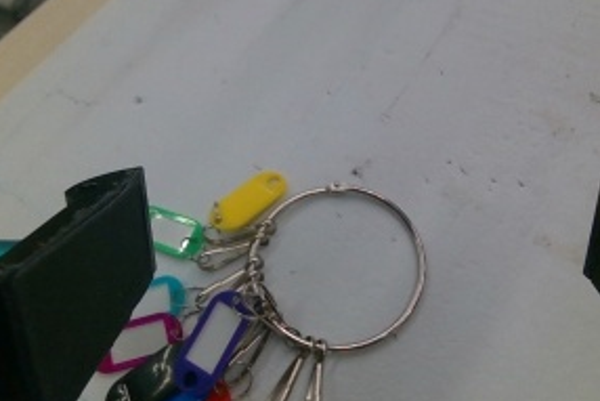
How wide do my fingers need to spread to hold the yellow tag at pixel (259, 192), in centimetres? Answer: I'd estimate 2.1 cm.
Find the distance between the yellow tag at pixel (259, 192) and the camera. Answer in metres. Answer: About 0.252 m from the camera.
